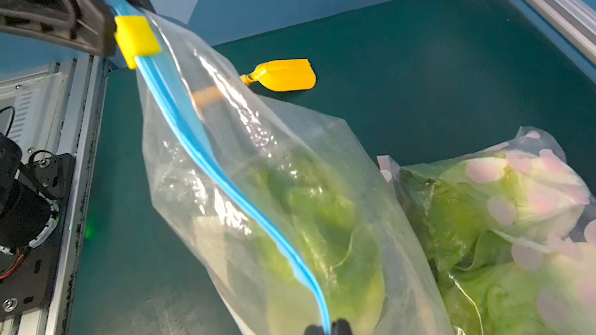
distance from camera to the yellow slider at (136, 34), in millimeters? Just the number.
109
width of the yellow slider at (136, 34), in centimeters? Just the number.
1.2
